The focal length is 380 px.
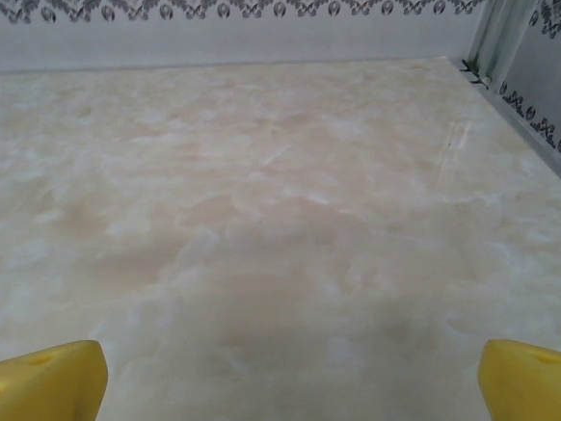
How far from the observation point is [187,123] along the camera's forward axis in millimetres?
325

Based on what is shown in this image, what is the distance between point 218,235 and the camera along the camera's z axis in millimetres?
235

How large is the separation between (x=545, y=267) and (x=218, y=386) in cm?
19.4

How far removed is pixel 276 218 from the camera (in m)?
0.245

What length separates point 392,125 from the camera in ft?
1.061

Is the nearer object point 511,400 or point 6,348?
point 511,400

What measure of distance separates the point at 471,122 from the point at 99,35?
1.268ft

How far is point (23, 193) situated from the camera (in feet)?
0.864

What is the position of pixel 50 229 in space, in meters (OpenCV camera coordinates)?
(-0.144, 0.012, 0.239)

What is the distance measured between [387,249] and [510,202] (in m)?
0.102

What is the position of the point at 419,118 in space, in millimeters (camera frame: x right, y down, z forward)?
(123, -81, 331)

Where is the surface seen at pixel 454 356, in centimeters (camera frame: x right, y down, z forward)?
(8.4, 7.1, 17.8)

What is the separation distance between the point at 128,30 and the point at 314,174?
0.935ft

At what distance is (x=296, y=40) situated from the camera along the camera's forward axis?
432 mm

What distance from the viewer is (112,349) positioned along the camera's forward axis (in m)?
0.183

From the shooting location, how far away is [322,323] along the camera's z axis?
19.2 centimetres

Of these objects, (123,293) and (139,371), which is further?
(123,293)

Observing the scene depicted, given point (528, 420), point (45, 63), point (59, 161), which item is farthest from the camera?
point (45, 63)

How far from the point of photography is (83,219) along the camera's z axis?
246 mm

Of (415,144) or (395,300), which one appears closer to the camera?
(395,300)

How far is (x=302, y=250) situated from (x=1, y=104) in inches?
12.49

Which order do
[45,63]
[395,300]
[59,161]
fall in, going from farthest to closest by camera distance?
1. [45,63]
2. [59,161]
3. [395,300]

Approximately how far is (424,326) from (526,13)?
38.7 cm
